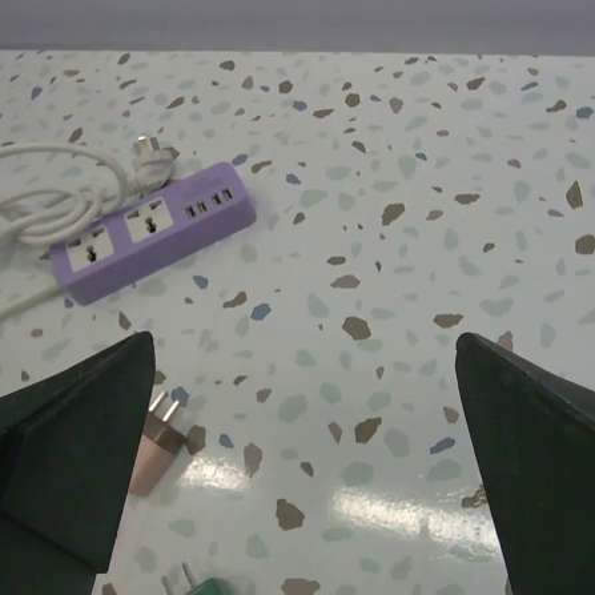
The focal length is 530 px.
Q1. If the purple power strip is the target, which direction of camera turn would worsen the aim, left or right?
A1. right

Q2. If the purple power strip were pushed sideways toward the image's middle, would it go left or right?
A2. right

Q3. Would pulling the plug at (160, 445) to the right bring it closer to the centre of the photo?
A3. yes

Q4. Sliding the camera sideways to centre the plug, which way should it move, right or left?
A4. left

